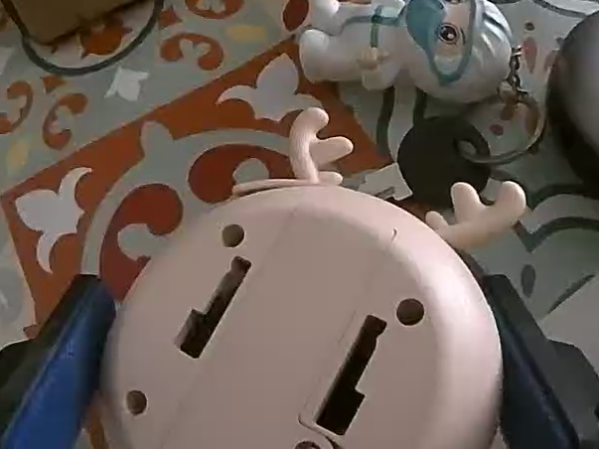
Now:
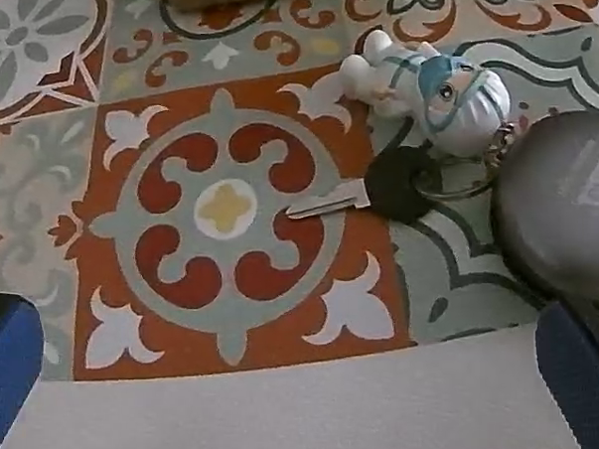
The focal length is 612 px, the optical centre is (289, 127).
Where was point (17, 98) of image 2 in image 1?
out of view
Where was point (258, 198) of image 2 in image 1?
hidden
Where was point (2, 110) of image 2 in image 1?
out of view
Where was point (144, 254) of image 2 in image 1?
hidden
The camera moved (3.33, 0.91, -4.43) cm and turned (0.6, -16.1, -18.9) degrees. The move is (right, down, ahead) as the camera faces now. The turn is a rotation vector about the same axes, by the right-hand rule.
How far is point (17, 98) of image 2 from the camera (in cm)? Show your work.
Same point in image 1: out of view, so can't triangulate
Depth ≈ 22.6 cm
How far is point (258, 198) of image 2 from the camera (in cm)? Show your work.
Same point in image 1: hidden, so can't triangulate
Depth ≈ 18.2 cm
